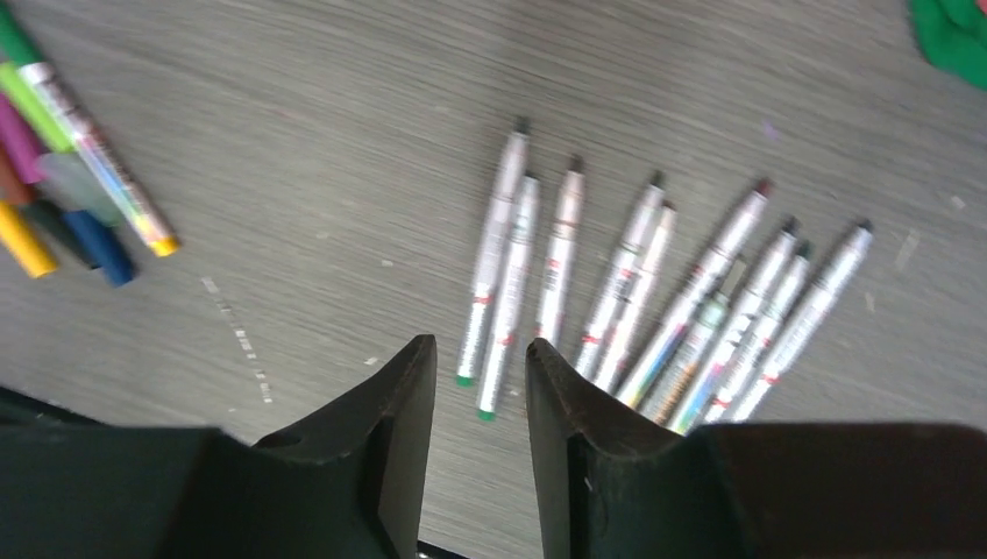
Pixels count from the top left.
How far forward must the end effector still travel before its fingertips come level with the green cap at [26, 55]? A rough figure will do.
Roughly 143 millimetres
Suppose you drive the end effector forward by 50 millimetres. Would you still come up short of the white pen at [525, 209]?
Yes
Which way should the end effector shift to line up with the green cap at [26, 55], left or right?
Left
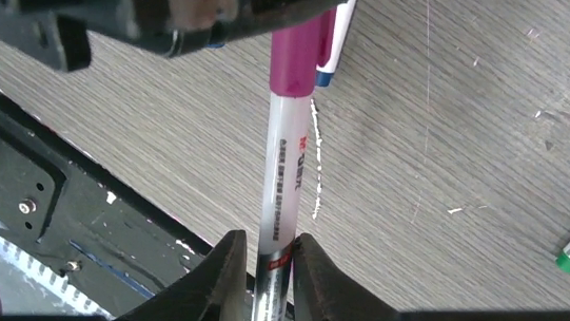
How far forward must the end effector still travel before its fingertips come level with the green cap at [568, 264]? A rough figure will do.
Roughly 23 millimetres
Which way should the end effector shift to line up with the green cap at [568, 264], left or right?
Right
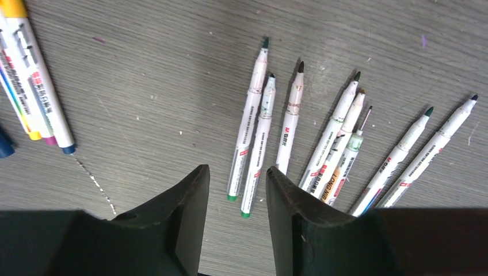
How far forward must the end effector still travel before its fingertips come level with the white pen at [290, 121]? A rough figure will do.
Roughly 44 millimetres
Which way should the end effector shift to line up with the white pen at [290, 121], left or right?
Right
